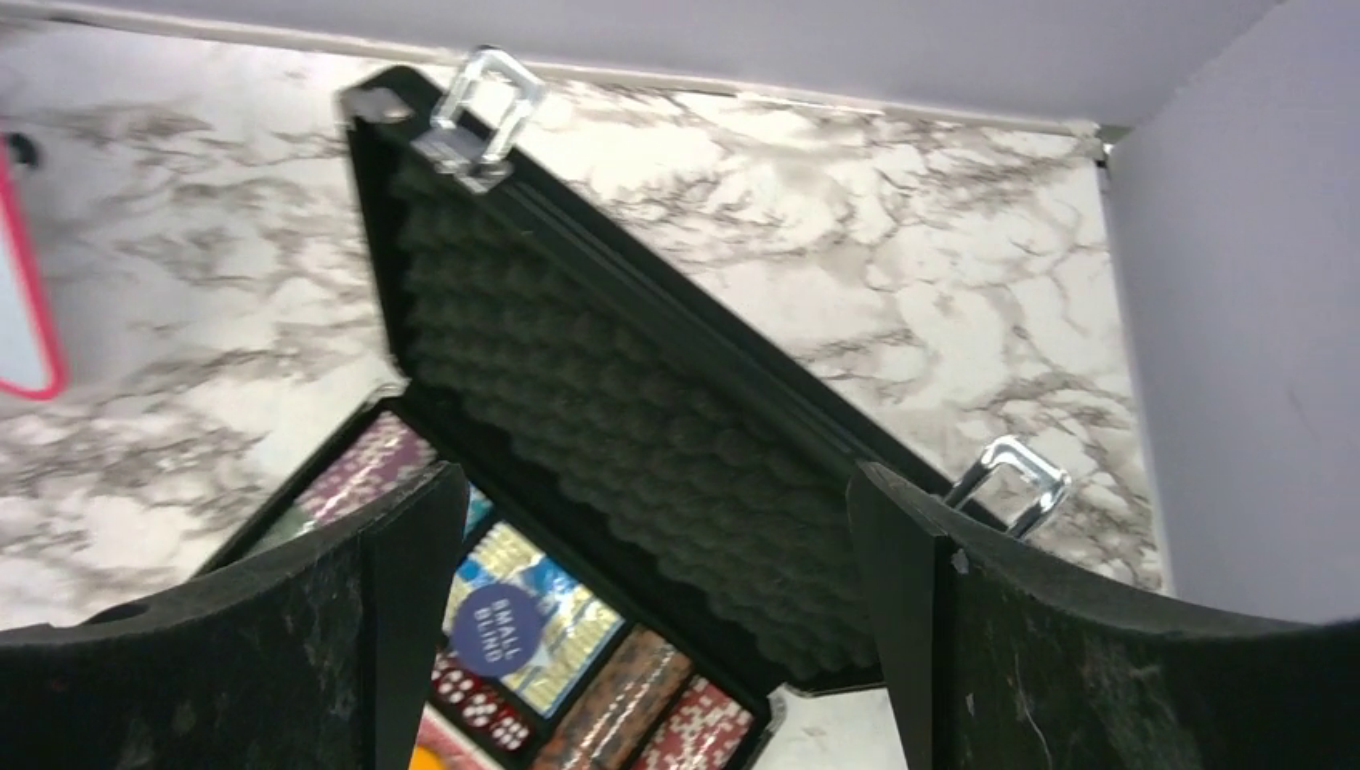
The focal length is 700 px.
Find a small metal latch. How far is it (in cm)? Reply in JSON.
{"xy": [469, 159], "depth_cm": 21.6}
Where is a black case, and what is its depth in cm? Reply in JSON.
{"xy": [621, 273], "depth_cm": 22.3}
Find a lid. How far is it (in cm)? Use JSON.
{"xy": [568, 352], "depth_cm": 28.6}
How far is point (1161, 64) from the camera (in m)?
0.52
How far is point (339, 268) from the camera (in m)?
0.46
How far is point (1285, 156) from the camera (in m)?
0.45
